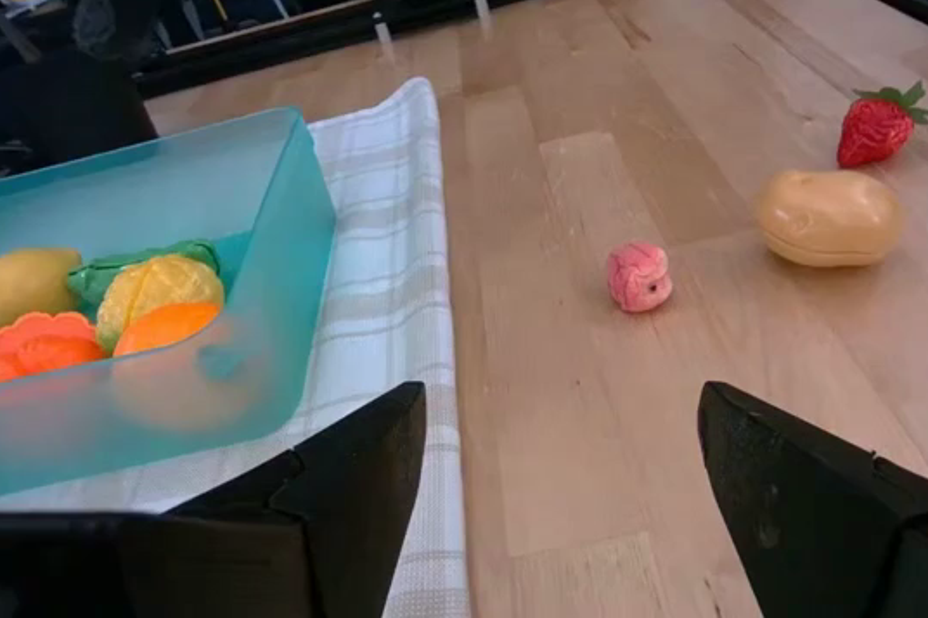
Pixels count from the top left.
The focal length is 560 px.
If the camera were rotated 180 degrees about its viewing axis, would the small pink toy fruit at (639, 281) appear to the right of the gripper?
No.
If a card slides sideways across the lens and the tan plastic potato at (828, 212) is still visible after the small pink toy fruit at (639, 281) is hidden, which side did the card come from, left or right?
Left.
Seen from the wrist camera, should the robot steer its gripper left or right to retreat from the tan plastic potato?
Left.
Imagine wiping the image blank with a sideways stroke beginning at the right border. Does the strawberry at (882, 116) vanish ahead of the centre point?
Yes.
